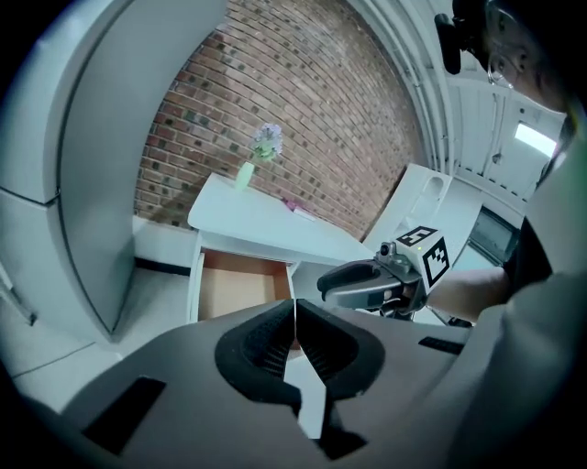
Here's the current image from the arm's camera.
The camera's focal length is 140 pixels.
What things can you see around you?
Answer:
I can see a brick wall, a white table with an open drawer, a vase of flowers, a tall grey cabinet or fridge, a person, and a gripper with black-and-white markers.
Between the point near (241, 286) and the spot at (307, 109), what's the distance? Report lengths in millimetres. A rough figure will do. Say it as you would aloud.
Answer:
One thousand eighty-three millimetres.
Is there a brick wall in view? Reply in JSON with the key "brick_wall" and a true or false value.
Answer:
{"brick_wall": true}
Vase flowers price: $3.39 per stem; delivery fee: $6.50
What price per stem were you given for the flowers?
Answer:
The flowers cost $3.39 per stem.
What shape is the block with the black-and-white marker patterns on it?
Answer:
It is shaped like a cube.
